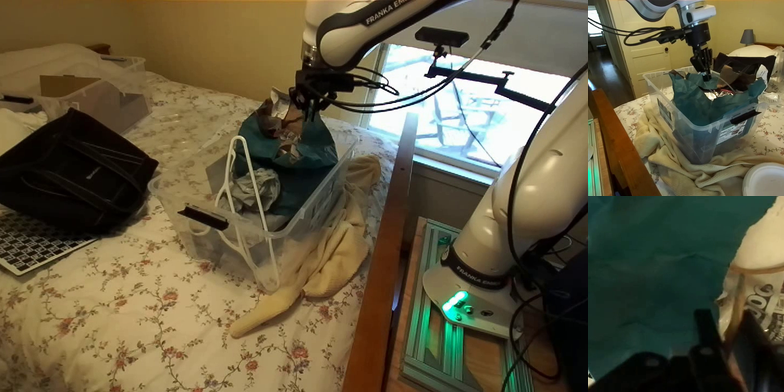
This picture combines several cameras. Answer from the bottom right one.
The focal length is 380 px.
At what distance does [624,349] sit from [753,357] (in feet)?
0.505

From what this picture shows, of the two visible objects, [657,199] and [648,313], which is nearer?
[657,199]

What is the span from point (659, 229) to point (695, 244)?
27mm

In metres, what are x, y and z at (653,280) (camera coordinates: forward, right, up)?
(0.273, -0.024, 0.009)

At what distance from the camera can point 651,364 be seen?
0.118 metres

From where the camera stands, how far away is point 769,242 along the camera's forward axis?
257 millimetres

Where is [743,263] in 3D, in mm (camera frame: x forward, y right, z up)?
(270, 40, 21)

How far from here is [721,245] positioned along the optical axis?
25.4 centimetres

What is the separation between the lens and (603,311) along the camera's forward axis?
27.5cm

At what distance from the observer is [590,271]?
0.864 feet

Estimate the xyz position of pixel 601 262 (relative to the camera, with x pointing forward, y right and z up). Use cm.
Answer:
(25.9, -5.8, 2.1)

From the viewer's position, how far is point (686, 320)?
263 millimetres

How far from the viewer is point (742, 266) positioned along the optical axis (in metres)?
0.272

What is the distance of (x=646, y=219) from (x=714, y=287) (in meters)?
0.067

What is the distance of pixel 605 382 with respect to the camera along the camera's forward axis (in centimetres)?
10.9

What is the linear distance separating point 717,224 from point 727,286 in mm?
57

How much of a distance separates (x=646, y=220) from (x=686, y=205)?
26mm

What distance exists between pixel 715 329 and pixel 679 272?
0.415 ft

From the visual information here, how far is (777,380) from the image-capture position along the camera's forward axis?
0.384ft
